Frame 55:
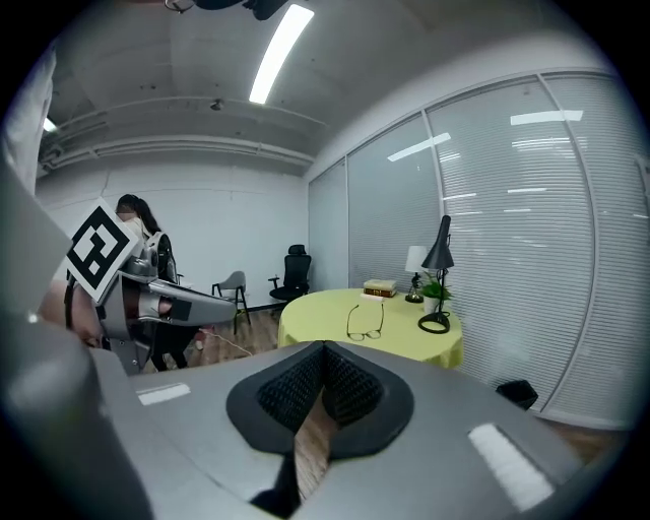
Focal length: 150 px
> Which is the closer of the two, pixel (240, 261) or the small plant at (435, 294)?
When pixel (240, 261) and the small plant at (435, 294) are compared by distance to the camera, the closer is the small plant at (435, 294).
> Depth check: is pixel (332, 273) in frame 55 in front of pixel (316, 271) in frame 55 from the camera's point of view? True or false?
True
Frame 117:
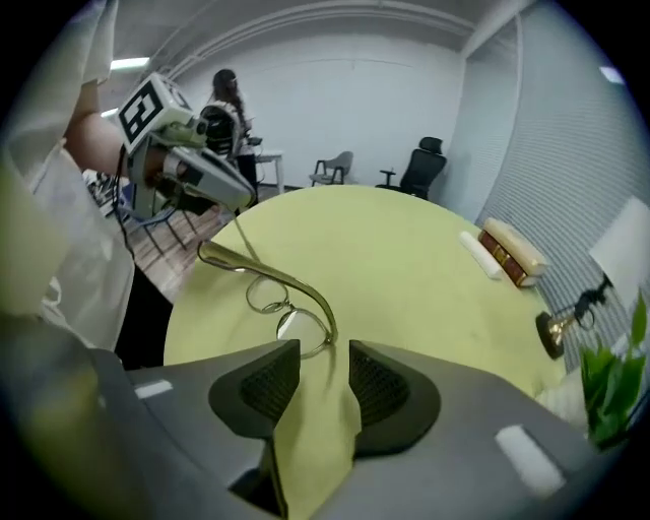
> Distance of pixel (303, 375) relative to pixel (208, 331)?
In the real scene, pixel (208, 331) and pixel (303, 375) are separated by 0.12 m, point to point.
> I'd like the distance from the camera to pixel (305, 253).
Relative to the camera, pixel (305, 253) sits at a depth of 0.27 m.
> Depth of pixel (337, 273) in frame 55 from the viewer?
Looking through the camera, pixel (337, 273) in frame 55 is about 2.15 m away.
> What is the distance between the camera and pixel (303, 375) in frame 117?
The camera sees pixel (303, 375) in frame 117 at a depth of 0.13 m.
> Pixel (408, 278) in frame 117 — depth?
The distance from the camera to pixel (408, 278) in frame 117 comes out to 0.24 m.
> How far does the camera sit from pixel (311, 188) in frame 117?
From the lens, pixel (311, 188) in frame 117 is about 0.54 m away.
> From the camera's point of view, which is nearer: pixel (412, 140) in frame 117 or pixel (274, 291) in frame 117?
Looking at pixel (412, 140) in frame 117 and pixel (274, 291) in frame 117, the camera sits closer to pixel (274, 291) in frame 117.
